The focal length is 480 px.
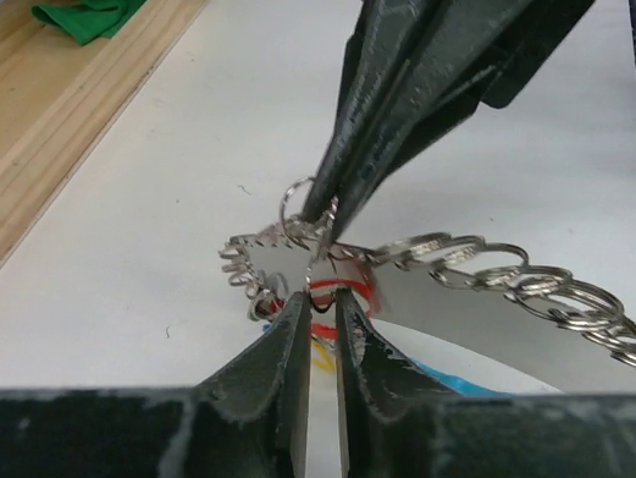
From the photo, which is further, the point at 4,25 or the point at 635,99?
the point at 4,25

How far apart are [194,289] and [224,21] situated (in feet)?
1.301

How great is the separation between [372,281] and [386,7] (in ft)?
0.243

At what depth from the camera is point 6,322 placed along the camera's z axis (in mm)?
358

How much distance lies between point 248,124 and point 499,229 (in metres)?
0.254

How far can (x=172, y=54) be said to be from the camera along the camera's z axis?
1.854 ft

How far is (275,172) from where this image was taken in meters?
0.412

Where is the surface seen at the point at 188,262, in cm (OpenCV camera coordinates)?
(-9.9, 1.8, 36.6)

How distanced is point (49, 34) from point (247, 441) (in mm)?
736

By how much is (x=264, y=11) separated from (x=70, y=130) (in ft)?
0.948

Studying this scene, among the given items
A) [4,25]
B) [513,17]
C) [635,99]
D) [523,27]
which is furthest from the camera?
[4,25]

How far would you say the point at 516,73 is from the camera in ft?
0.505

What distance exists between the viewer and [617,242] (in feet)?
1.040

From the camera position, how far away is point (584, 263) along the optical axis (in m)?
0.311

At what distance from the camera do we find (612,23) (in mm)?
472

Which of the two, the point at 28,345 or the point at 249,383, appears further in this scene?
the point at 28,345

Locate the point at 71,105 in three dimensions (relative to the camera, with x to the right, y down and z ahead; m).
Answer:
(-0.228, -0.123, 0.443)

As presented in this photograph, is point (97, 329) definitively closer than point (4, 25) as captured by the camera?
Yes

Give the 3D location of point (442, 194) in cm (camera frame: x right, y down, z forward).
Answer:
(9.6, -3.4, 36.7)

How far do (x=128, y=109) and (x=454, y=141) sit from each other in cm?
33.9

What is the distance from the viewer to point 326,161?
0.125 m

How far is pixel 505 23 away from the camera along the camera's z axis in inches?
4.27

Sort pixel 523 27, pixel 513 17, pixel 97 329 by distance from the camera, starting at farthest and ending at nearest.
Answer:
pixel 97 329, pixel 523 27, pixel 513 17
